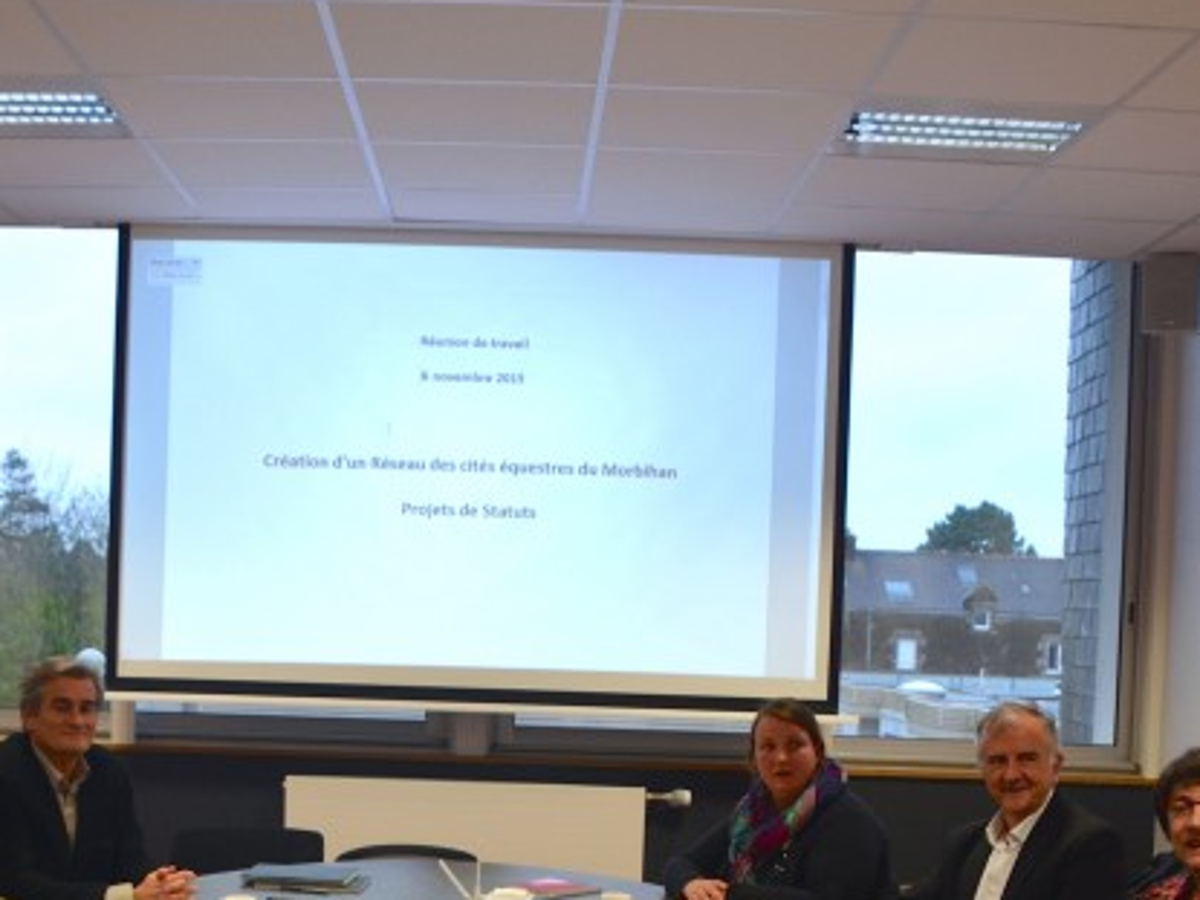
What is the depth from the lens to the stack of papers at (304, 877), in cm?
432.4
